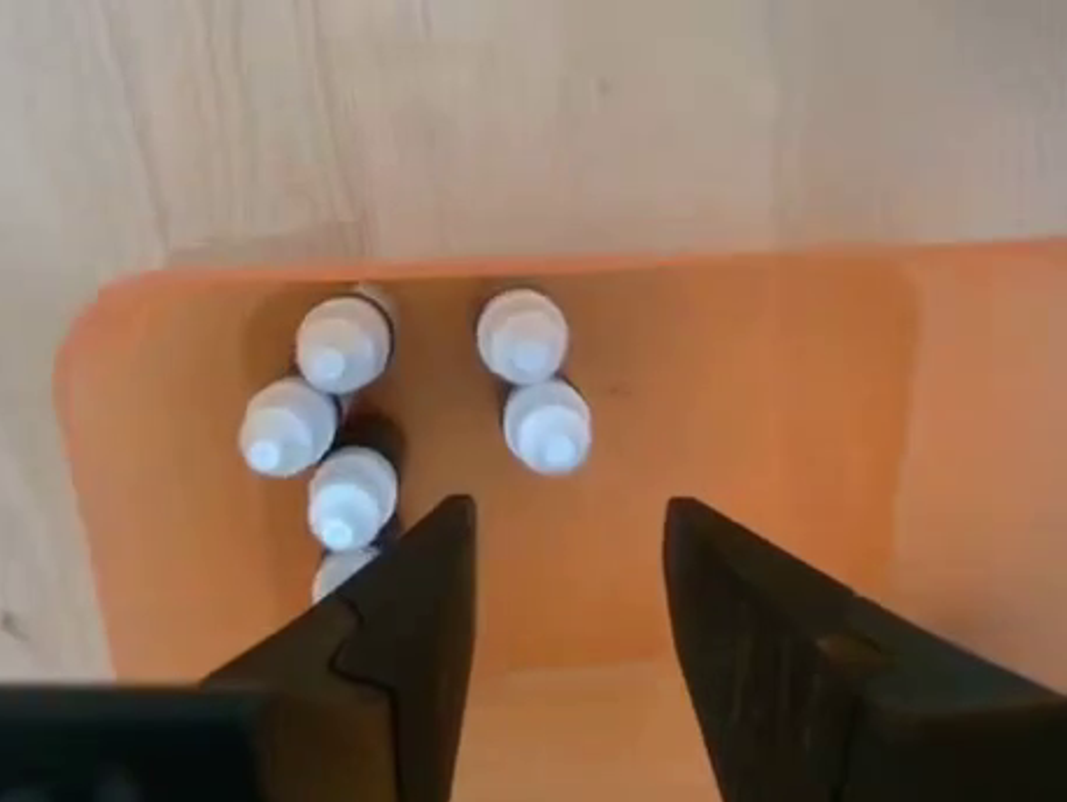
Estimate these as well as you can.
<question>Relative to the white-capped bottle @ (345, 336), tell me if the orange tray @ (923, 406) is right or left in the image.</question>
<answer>right</answer>
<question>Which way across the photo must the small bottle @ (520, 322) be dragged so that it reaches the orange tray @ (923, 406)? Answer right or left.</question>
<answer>right</answer>
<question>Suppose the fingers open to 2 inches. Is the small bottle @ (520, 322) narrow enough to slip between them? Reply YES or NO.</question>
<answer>YES</answer>
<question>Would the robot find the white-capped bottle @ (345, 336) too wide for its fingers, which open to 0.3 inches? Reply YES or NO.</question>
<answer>YES</answer>
